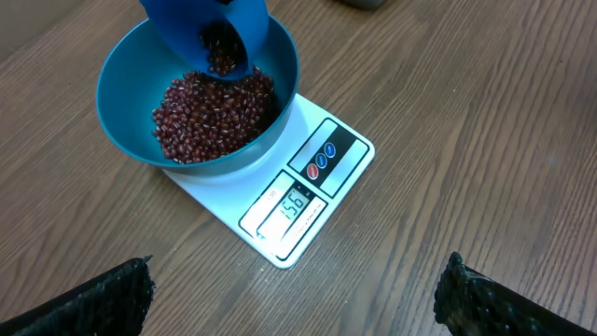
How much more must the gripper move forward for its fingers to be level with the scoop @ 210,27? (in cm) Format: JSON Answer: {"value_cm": 19.8}
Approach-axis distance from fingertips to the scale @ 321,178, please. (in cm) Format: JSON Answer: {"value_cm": 18.7}
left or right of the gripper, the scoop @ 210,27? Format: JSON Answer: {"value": "left"}
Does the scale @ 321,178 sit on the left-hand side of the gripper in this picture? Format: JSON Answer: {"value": false}
